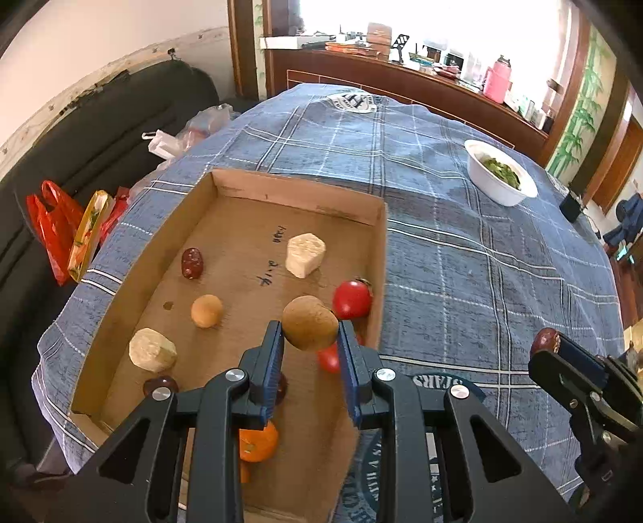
how far behind the point at column 329, row 351, depth-wise, is the point at column 369, row 140? Use inches. Just the number.
Answer: 8.5
The point at column 475, row 144 — depth? Use inches. Just the number.
Answer: 12.8
How much distance separates the camera from the point at column 318, row 449? Use inches. Just the number.
Answer: 5.6
The point at column 393, row 154 is how far from the camera? Use inches. Just the number.
Answer: 14.0
From this vantage point, how far off is the point at column 141, row 228? Use inches. Just the number.
Answer: 9.6
i need the depth for the point at column 309, row 57
Use inches. Just the number.
Answer: 29.4
